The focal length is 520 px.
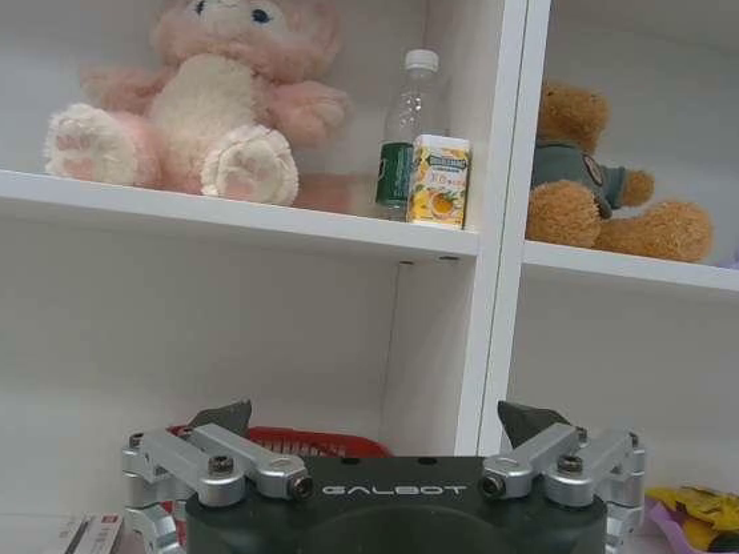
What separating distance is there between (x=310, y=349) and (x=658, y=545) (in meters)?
0.525

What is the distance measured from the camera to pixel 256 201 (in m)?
0.395

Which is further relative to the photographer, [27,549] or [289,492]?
[27,549]

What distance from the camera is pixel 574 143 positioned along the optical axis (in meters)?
0.578

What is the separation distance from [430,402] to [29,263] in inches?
17.92

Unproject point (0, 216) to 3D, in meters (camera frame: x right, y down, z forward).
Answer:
(-0.391, -0.065, 0.536)

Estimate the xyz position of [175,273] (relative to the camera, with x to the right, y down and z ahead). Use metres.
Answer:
(-0.222, -0.004, 0.586)

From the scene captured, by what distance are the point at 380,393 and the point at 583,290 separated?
0.986 feet

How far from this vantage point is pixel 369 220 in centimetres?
39.0

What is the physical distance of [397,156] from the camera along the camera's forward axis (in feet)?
1.611

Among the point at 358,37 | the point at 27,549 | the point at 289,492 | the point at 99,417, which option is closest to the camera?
the point at 289,492

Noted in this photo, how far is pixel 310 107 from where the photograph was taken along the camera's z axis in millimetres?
484

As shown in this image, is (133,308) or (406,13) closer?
(133,308)

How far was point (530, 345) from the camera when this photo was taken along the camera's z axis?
0.677 metres

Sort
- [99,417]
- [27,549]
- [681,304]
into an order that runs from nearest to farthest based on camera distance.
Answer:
[27,549] → [99,417] → [681,304]

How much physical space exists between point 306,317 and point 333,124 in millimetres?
232

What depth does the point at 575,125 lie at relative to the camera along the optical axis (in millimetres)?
569

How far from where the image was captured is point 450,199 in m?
0.436

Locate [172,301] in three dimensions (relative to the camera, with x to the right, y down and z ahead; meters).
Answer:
(-0.225, 0.028, 0.586)

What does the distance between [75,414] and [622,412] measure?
27.03 inches

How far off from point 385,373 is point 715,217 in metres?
0.509

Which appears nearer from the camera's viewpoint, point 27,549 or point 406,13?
point 27,549

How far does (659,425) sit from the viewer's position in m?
0.718
